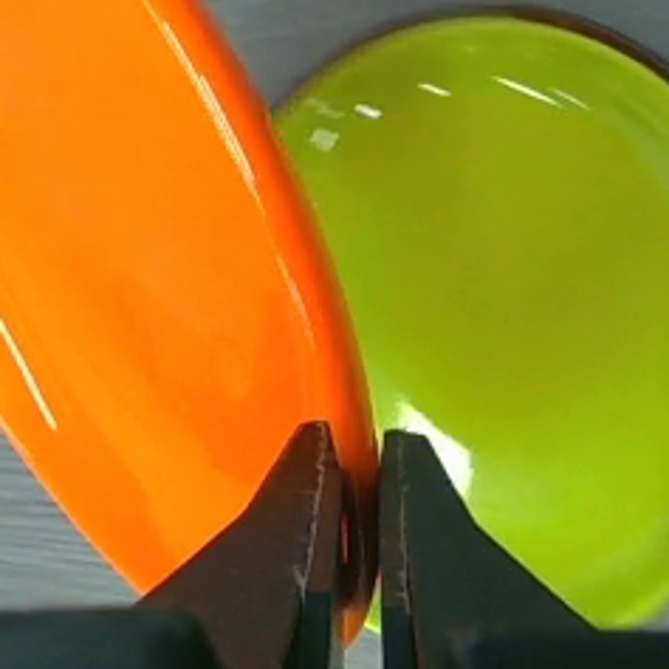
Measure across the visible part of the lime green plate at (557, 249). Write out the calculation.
True size ≈ 14.0 cm
Edge pixels: (472, 17), (667, 603)
Size in the image = √((667 − 472)² + (603 − 17)²) = 618 px
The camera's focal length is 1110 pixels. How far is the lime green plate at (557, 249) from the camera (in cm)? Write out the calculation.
Distance = focal length × true size / size in the image = 1110 × 14.0 / 618 = 25.1 cm
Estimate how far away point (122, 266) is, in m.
0.198
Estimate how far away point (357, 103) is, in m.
0.277
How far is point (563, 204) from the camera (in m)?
0.261
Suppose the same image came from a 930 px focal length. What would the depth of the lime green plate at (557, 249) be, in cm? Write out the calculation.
Distance = focal length × true size / size in the image = 930 × 14.0 / 618 = 21.1 cm
